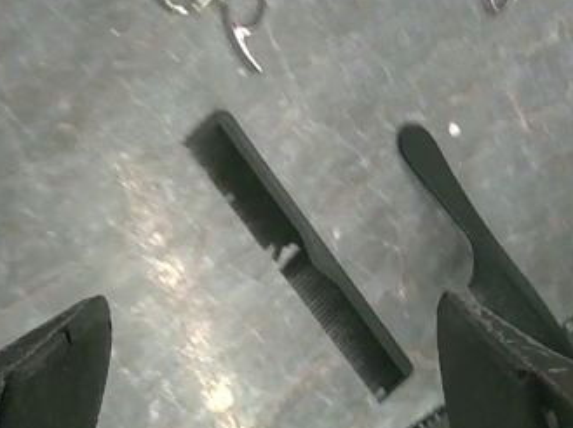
Operator: You're trying to reach the black straight comb seen at (218, 143). Move left or right?
Robot: left
Operator: Estimate how far from the lens the black straight comb seen at (218, 143) is. Answer in m.
Robot: 0.326
